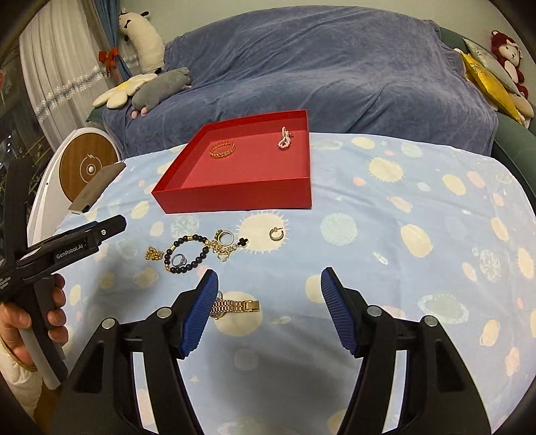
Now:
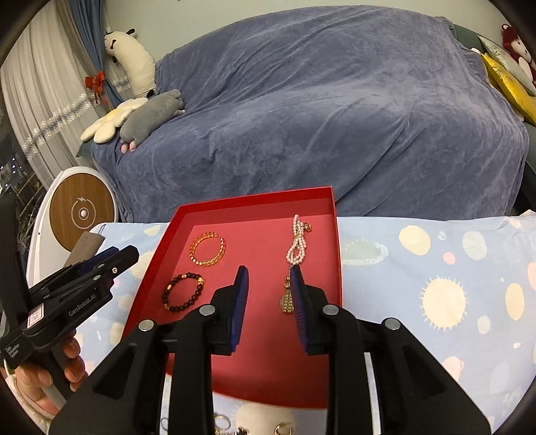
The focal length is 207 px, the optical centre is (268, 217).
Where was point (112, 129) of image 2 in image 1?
[125, 97]
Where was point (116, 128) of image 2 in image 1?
[128, 96]
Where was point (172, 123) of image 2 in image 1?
[181, 94]
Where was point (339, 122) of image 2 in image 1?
[322, 95]
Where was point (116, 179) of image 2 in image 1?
[124, 141]
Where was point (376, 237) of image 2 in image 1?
[336, 140]
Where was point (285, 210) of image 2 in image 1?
[277, 126]
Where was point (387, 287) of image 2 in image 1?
[343, 158]
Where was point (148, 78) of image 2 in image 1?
[158, 57]
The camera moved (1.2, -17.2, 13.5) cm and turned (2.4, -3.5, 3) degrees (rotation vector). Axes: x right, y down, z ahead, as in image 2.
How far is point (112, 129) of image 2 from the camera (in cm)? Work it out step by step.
In image 1: (125, 97)
Lens distortion: too large to triangulate
Depth: about 87.3 cm
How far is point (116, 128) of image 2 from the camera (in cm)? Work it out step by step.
In image 1: (128, 96)
Lens distortion: too large to triangulate
Depth: about 89.4 cm
